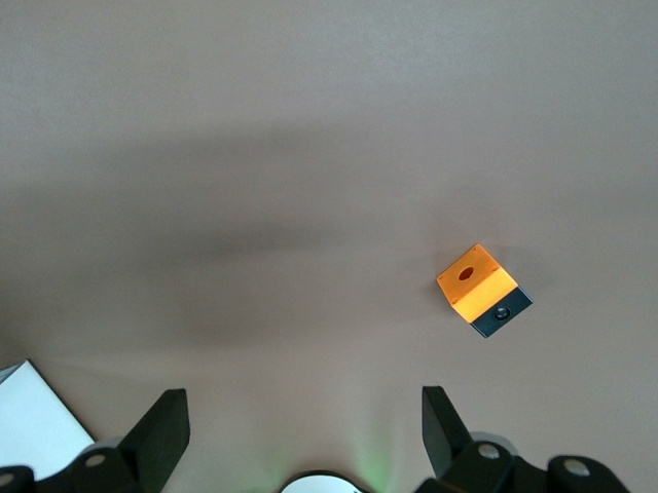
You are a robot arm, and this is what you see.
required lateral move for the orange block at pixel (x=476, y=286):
Right
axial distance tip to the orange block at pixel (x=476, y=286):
28.3 cm
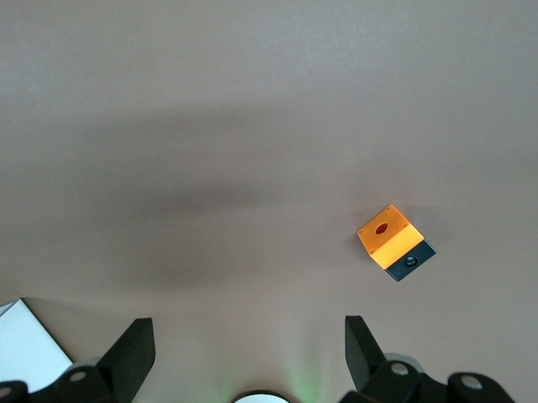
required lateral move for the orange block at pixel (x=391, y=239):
Right
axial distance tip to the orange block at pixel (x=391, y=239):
27.8 cm
